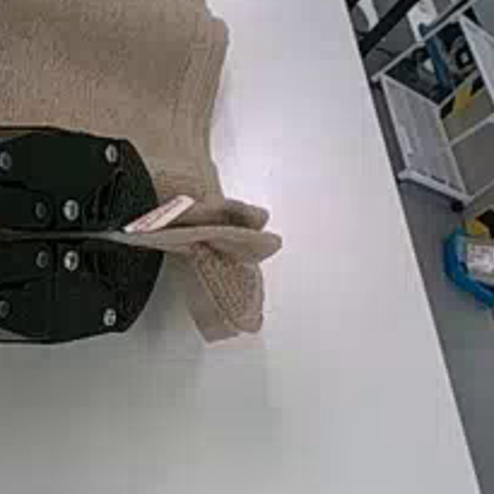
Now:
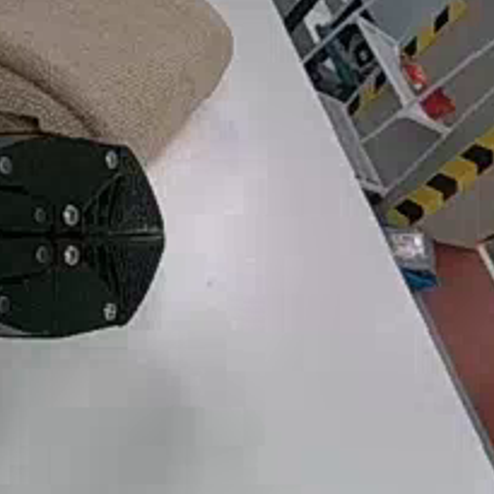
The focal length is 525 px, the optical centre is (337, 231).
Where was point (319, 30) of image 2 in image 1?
[421, 28]
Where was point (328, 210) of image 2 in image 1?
[338, 177]
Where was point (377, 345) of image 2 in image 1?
[359, 330]
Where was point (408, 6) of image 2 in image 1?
out of view
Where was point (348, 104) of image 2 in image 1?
[441, 106]
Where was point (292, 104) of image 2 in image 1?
[324, 63]
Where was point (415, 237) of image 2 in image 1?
out of view
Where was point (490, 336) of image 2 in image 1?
out of view
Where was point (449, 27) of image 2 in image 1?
out of view
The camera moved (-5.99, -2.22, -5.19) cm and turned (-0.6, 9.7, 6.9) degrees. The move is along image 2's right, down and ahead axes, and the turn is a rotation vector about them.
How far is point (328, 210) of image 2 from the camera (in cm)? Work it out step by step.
Match in image 1: (338, 177)
Lens distortion: small
Corrected for the turn = (338, 177) rotated by (0.6, -9.7, -6.9) degrees = (241, 176)
Parallax in x = 241 - 328 = -87 px
Pixels from centre = 241 - 337 = -96 px
Depth = (focal length * move right - pixels from centre * move ahead) / parallax = (525 * (-5.99) - (-96) * (-5.19)) / (-87) = (-3144.75 - 498.24) / (-87) = -3642.99 / (-87) = 41.9 cm
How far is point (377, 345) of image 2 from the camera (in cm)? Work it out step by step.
Match in image 1: (359, 330)
Lens distortion: small
Corrected for the turn = (359, 330) rotated by (0.6, -9.7, -6.9) degrees = (282, 327)
Parallax in x = 282 - 377 = -95 px
Pixels from centre = 282 - 337 = -55 px
Depth = (focal length * move right - pixels from centre * move ahead) / parallax = (525 * (-5.99) - (-55) * (-5.19)) / (-95) = (-3144.75 - 285.45) / (-95) = -3430.2 / (-95) = 36.1 cm
